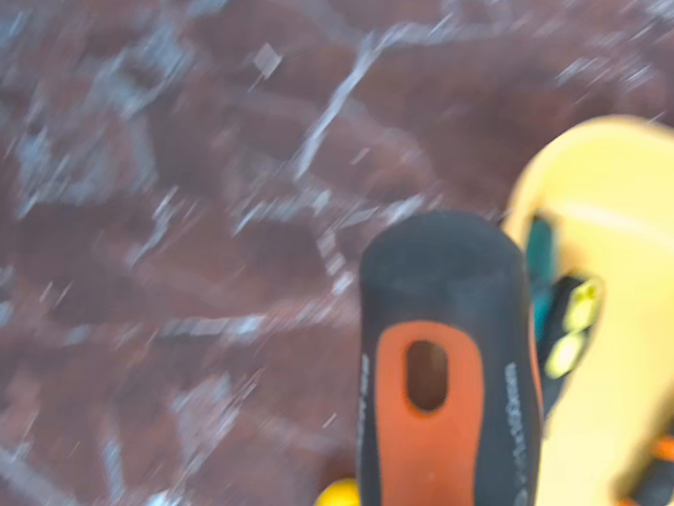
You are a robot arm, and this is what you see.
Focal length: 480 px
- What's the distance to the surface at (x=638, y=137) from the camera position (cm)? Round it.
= 19
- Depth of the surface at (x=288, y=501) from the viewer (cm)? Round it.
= 23
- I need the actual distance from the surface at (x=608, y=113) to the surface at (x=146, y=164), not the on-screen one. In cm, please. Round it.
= 25
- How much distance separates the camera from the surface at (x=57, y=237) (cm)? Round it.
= 25
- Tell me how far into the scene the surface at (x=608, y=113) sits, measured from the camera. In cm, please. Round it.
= 26
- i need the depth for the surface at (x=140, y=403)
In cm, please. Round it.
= 24
